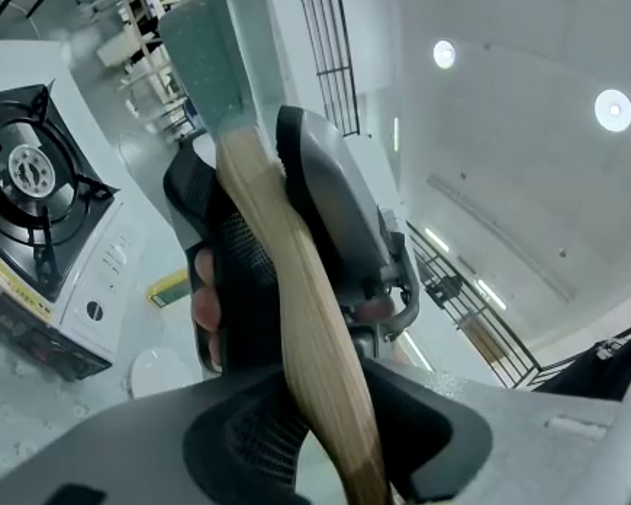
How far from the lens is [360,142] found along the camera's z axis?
166.75 inches

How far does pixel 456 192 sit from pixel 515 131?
6.906 ft

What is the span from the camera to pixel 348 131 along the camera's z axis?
14.702 ft

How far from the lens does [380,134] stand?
481.2 cm

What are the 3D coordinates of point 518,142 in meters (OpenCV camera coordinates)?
(3.606, -2.000, 2.733)

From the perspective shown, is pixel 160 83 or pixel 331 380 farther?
pixel 160 83

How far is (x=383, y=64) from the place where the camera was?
3542 millimetres

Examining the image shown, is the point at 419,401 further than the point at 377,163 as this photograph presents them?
No

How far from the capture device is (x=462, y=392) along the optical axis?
0.058m

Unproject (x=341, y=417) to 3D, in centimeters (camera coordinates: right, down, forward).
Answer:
(0.9, 6.3, 7.2)

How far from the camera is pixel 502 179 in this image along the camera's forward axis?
11.216ft

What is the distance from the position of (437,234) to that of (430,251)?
122.4 cm

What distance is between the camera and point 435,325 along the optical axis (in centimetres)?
296.9

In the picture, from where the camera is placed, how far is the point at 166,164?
2322 mm

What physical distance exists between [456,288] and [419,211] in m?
2.673

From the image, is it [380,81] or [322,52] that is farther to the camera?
[380,81]

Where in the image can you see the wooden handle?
(295,298)

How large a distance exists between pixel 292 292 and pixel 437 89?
530.6cm
